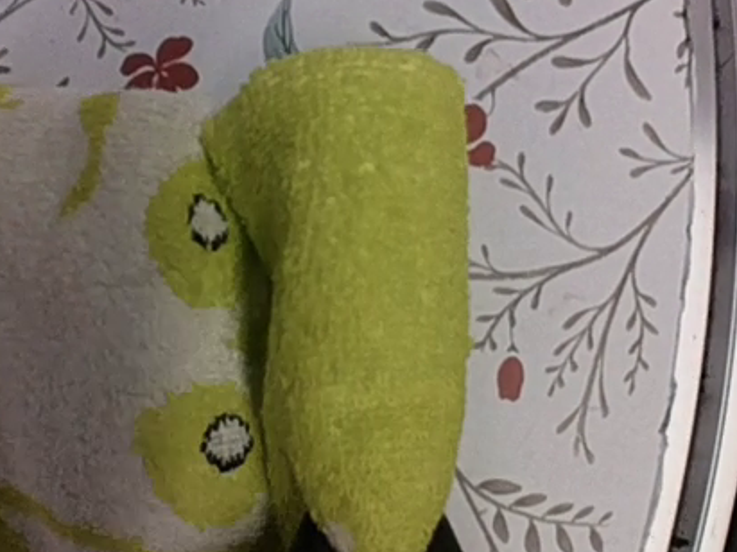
the spot at (103, 257) camera range	102mm
the spot at (585, 513) range from camera	113mm
nearer the camera, the spot at (730, 90) or the spot at (228, 353)	the spot at (228, 353)
the spot at (673, 228) camera distance	122mm
estimated depth of the spot at (110, 210)	103mm
the spot at (103, 257) ↔ the spot at (585, 513) distance	105mm
